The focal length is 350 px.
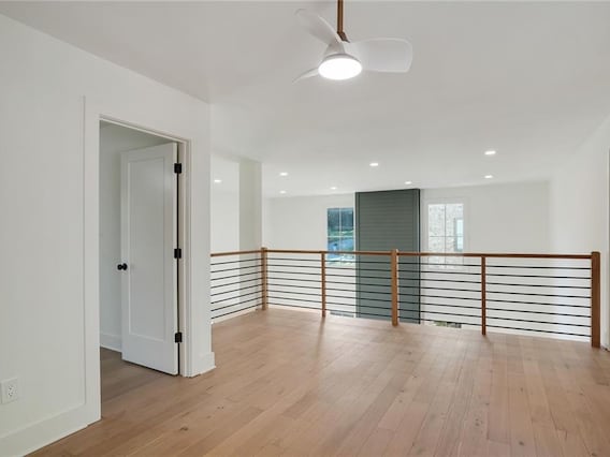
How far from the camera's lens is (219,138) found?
4.25 meters

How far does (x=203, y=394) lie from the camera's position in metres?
2.68

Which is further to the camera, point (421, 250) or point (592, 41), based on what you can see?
point (421, 250)

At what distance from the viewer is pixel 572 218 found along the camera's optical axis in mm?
4919

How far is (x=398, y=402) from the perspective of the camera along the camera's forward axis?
2.46 metres

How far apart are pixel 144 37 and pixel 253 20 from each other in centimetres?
70

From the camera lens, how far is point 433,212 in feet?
27.1

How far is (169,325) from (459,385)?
245 cm

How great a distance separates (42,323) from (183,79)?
1.88m

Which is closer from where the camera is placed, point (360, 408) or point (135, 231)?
point (360, 408)

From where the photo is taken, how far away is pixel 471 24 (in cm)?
186

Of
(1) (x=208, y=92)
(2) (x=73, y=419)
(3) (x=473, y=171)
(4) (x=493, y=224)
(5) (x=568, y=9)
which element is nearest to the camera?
(5) (x=568, y=9)

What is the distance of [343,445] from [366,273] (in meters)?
6.67

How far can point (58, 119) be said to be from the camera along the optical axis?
7.04 ft

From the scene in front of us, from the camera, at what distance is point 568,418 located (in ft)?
7.18

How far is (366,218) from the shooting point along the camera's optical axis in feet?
28.7

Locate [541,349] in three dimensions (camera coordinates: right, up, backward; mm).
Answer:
(2464, -1256, -3514)

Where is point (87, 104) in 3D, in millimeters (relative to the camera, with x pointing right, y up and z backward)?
(-1389, 794, -2280)

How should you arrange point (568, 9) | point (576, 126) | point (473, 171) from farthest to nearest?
point (473, 171), point (576, 126), point (568, 9)

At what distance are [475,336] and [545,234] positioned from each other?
14.9 ft

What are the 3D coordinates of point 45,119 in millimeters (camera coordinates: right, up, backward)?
(-1510, 636, -2087)

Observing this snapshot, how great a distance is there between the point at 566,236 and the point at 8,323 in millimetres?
6683

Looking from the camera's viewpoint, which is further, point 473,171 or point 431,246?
point 431,246
